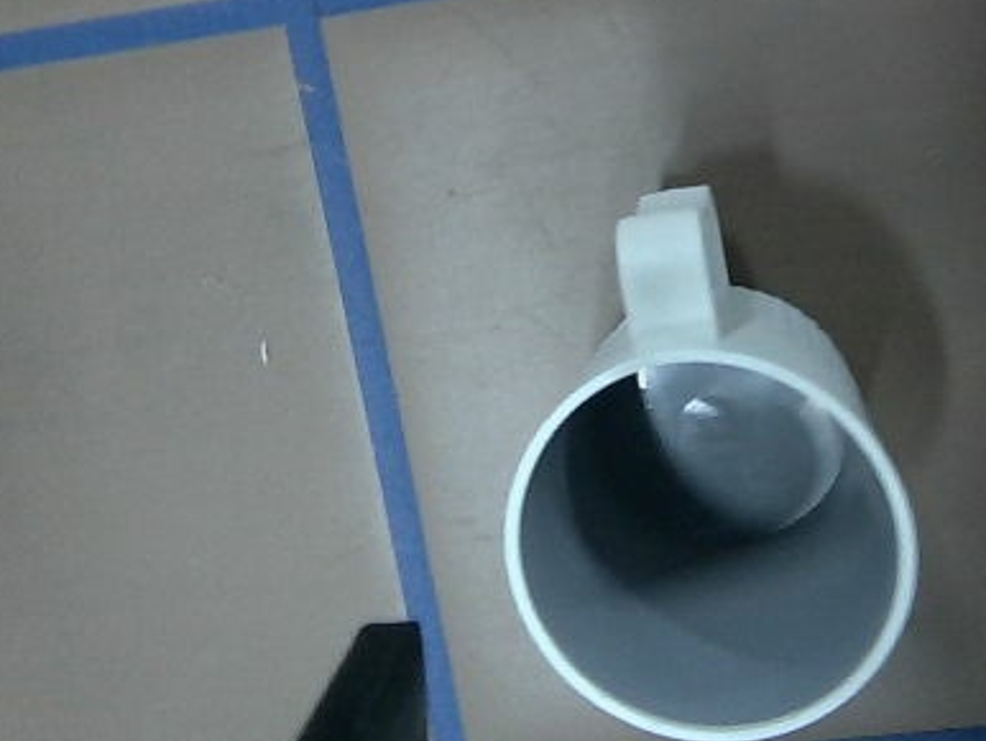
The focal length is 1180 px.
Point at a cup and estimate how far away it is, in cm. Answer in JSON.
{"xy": [711, 537], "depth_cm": 32.4}
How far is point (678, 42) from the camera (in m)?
0.300
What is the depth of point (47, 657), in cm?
34.4
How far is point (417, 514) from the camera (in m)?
0.329
